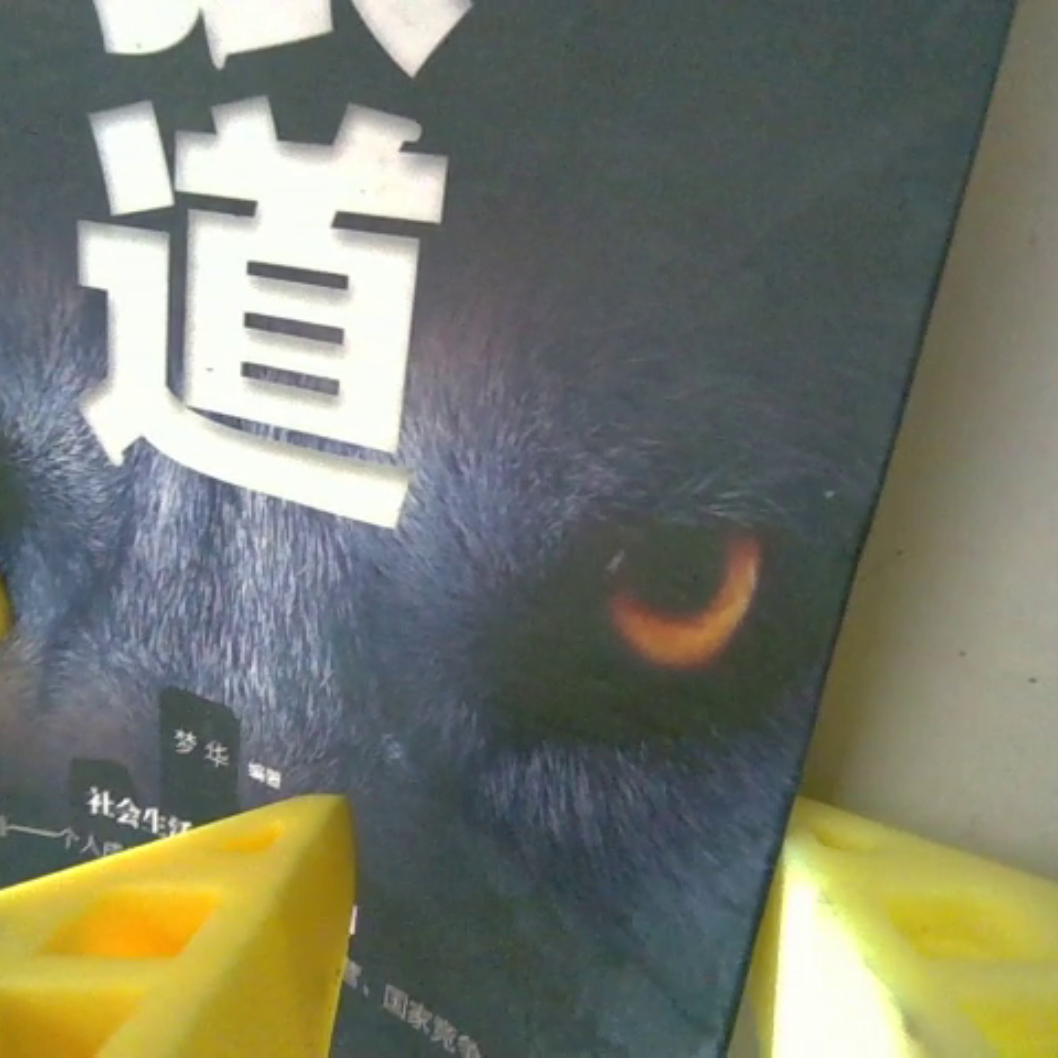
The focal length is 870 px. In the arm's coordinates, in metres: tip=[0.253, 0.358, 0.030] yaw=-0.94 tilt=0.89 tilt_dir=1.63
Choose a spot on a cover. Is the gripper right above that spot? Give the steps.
Cover: pixel (400, 384)
Spot straight below the gripper: (555, 836)
Gap right in the image ≈ -0.011 m
Gap up in the image ≈ 0.049 m
Image right, in the arm's axes = (cos(yaw), sin(yaw)) = (cos(-0.94), sin(-0.94)) = (0.590, -0.808)
Image up, in the arm's axes = (-sin(yaw), cos(yaw)) = (0.808, 0.590)
Move = gap right × image right + gap up × image up = -0.011 × (0.590, -0.808) + 0.049 × (0.808, 0.590) = (0.033, 0.038) m
New position = tip + move = (0.253, 0.358) + (0.033, 0.038) = (0.286, 0.396) m
Length of the move = √(0.033² + 0.038²) = 0.050 m
Lined up (within 0.02 m)? 0.050 ≥ 0.02, so no
